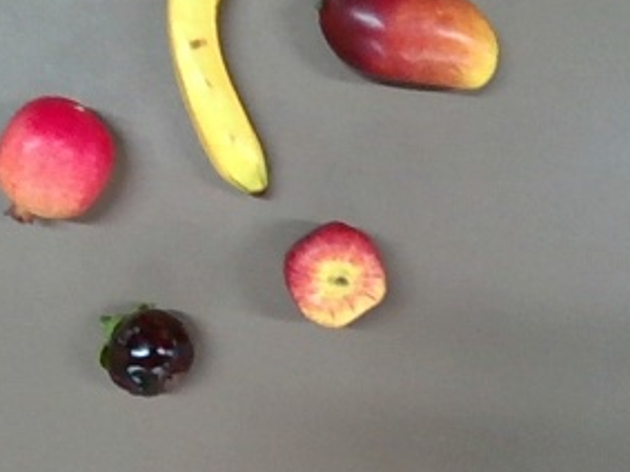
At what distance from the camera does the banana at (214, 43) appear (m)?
I'd say 0.575 meters.
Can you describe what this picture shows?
A yellow banana, a red and yellow apple, a small dark glossy round item with green leafy bits, a round pinkish-red fruit and a long red and yellow fruit lie apart on a grey surface.
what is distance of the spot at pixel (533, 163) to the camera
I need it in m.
Approximately 0.621 meters.
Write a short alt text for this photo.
Several pieces of produce are spread out on a plain grey surface.
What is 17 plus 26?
43
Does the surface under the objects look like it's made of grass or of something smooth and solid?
Something smooth and solid
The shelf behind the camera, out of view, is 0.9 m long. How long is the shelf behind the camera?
0.9 m
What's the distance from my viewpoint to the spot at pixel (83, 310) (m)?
About 0.616 meters from the camera.
